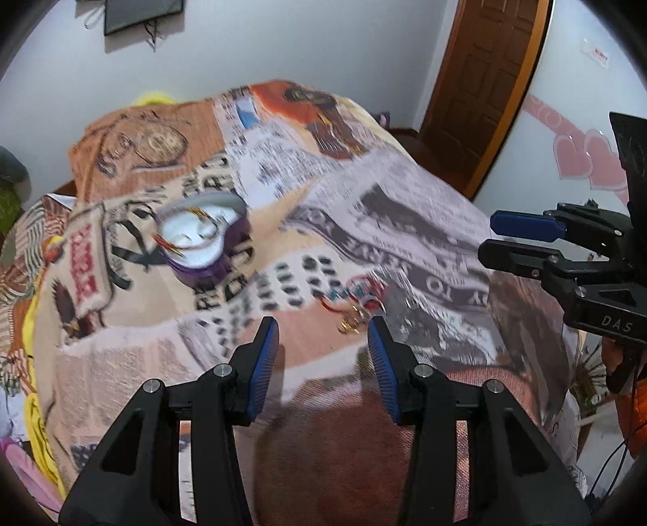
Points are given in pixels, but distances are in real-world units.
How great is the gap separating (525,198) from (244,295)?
126.4 centimetres

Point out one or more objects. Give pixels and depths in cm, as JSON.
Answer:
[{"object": "newsprint-patterned blanket", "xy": [404, 211], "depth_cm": 29.0}, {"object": "purple heart-shaped box", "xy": [202, 243], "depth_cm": 21.3}]

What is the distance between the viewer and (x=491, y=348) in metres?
0.135

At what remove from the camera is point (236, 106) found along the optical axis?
23.40 inches

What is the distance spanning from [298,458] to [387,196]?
0.297 metres

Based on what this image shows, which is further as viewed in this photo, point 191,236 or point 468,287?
point 191,236

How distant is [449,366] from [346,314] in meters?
0.081

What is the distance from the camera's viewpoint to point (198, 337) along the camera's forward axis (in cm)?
17.8

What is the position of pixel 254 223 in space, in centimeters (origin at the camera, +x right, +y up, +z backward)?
(-7.7, 4.2, -26.6)

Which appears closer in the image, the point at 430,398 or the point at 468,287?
the point at 430,398

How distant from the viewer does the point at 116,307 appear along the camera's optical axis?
174 mm

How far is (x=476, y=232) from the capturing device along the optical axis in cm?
28.2

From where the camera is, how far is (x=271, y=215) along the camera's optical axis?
0.874 feet

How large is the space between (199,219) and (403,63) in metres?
1.998

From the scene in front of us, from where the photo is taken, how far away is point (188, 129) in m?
0.477

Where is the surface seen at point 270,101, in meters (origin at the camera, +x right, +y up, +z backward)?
(-0.152, 0.453, -0.592)

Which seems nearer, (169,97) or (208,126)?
(208,126)

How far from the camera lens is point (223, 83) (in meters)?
1.003
